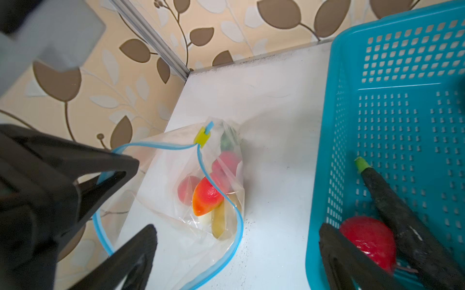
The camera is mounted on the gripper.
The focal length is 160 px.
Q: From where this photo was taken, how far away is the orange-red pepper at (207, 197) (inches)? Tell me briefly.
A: That's 10.8 inches.
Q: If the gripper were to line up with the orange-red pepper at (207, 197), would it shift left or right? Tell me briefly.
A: My answer: left.
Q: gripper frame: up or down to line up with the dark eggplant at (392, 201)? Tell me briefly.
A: Go down.
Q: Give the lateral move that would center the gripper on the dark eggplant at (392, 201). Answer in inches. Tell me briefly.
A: Close to 8.0 inches right.
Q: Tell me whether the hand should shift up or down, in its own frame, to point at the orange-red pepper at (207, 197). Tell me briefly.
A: Go down.
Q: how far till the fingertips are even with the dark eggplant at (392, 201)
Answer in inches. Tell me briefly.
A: It's 3.6 inches.
